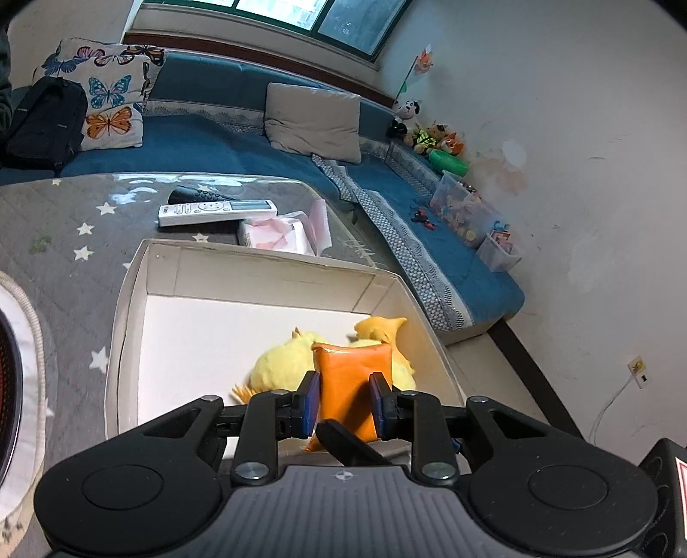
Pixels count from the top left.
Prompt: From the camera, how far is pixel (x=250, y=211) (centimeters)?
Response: 39 cm

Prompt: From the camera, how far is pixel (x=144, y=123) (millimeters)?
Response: 1147 mm

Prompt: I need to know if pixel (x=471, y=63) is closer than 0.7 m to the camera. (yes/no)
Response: no

